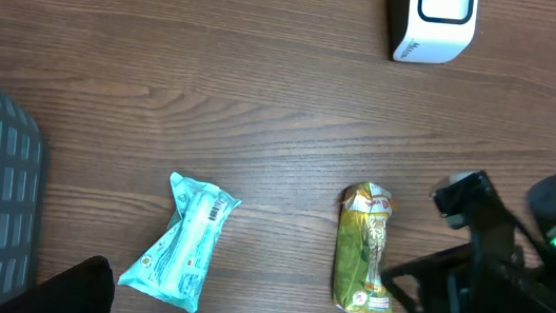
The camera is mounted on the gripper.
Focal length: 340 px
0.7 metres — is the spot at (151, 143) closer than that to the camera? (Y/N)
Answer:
Y
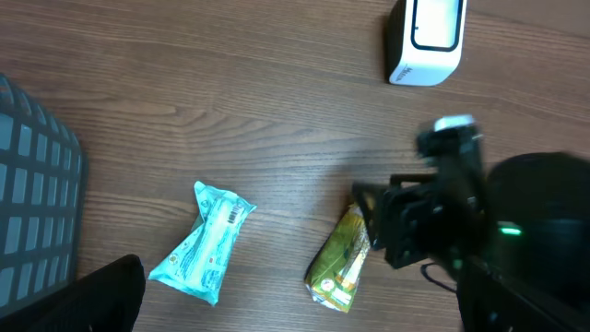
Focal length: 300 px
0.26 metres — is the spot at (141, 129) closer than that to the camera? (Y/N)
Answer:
N
